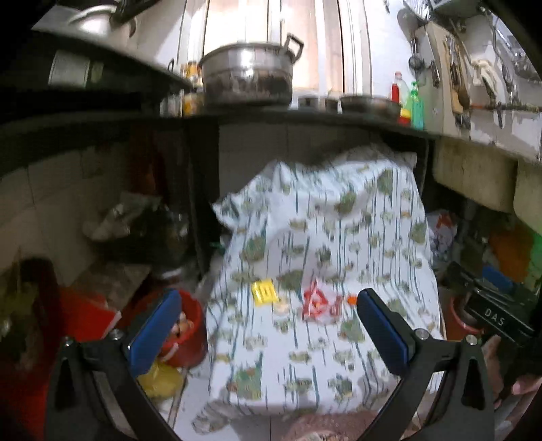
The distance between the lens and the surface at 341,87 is 815 millimetres.
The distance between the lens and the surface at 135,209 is 615 millimetres.
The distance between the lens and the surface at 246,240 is 466 millimetres.
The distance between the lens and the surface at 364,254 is 534 millimetres.
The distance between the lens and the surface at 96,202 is 589 millimetres.
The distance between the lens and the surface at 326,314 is 452 millimetres.
